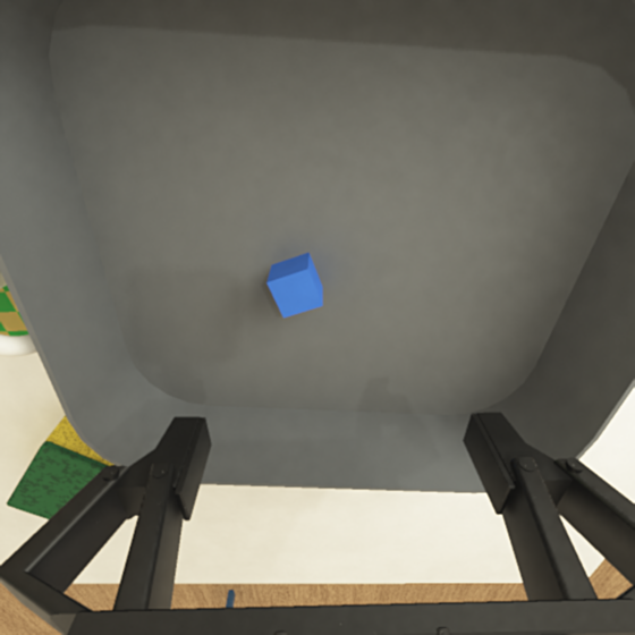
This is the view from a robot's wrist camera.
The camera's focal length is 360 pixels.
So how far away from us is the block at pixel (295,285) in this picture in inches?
Around 7.7 inches.

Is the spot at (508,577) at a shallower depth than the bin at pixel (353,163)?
no

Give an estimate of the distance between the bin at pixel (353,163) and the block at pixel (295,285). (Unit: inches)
About 2.7 inches apart.

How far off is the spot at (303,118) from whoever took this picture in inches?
About 6.8 inches.

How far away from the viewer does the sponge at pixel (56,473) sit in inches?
It's roughly 10.6 inches from the lens.

